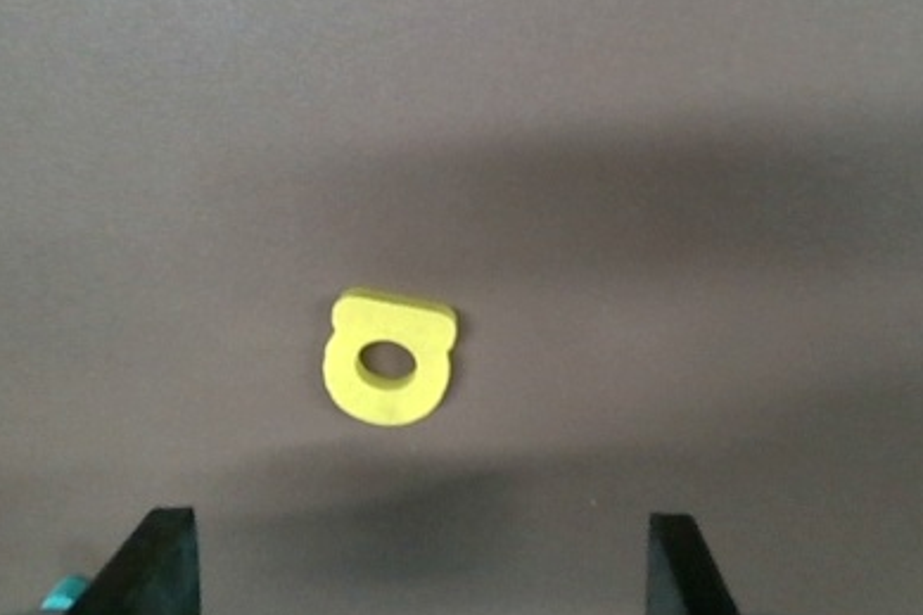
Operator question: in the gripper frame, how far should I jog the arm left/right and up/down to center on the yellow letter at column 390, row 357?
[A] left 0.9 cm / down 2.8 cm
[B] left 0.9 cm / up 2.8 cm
B

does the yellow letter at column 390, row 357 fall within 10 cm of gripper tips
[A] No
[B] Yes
B

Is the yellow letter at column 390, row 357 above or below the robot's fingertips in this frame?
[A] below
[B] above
B

